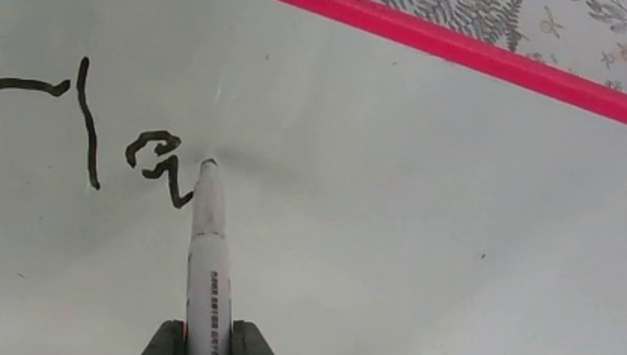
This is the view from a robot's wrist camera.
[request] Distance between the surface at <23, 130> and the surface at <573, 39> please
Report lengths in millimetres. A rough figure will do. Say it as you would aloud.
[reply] four hundred four millimetres
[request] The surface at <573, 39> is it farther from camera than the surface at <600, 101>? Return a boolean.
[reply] true
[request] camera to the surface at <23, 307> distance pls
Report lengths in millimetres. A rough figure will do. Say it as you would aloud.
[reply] two hundred eighteen millimetres
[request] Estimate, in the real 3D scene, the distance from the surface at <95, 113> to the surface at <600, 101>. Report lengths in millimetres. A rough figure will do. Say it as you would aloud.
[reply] one hundred twenty-nine millimetres
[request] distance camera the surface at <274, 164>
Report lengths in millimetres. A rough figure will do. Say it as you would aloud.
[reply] one hundred eighty-four millimetres
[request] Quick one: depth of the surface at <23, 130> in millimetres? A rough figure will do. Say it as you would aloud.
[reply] one hundred seventy-three millimetres
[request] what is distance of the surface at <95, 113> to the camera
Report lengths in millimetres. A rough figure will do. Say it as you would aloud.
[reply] one hundred seventy-one millimetres
